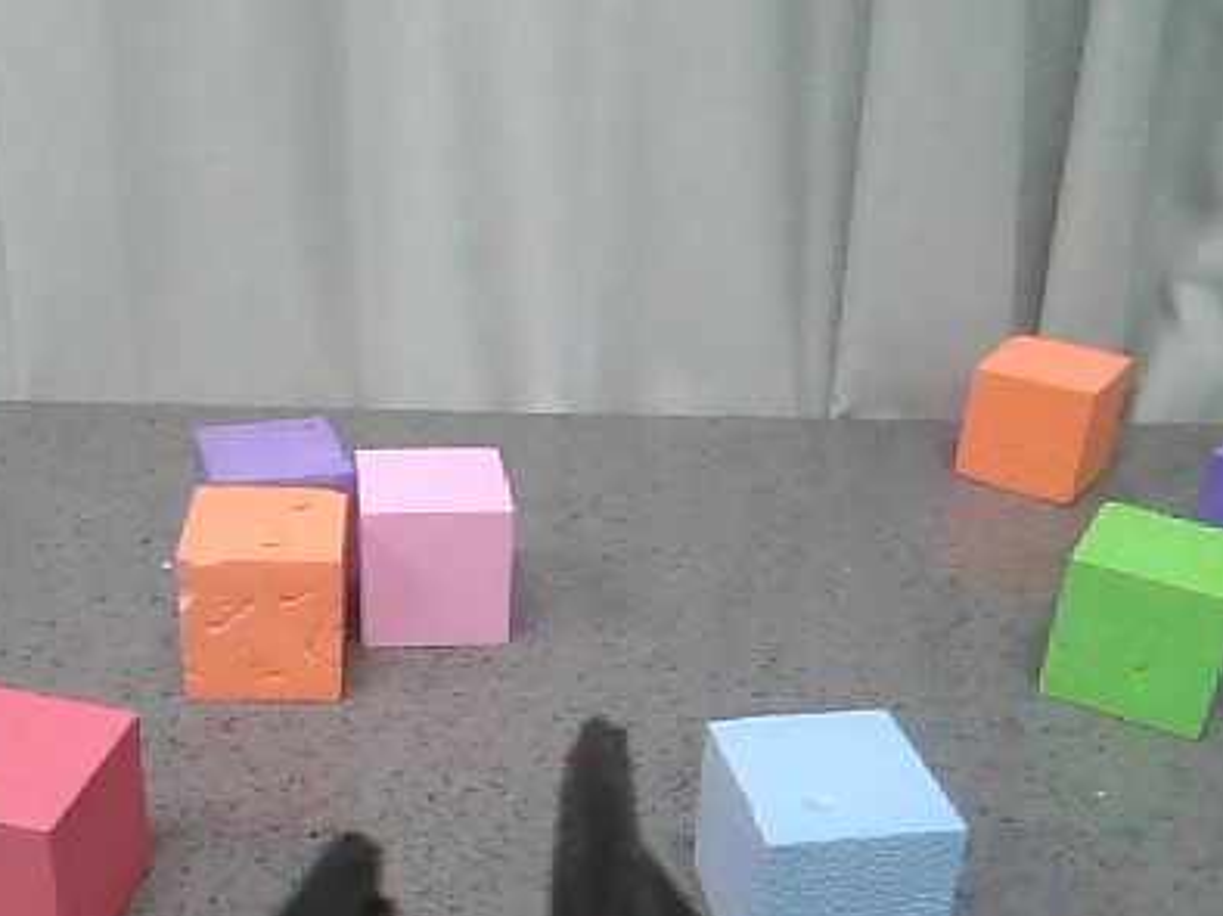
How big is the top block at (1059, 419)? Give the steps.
True size ≈ 8.2 cm
Edges: (968, 397), (1119, 435)
Size in pixels = √((1119 - 968)² + (435 - 397)²) = 156 px
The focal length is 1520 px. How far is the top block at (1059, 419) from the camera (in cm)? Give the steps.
Distance = focal length × true size / size in pixels = 1520 × 8.2 / 156 = 79.9 cm
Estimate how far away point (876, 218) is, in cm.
78.4
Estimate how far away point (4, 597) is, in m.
0.644
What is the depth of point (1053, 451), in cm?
74.9
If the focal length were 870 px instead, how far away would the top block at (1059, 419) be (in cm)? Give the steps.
Distance = focal length × true size / size in pixels = 870 × 8.2 / 156 = 45.7 cm
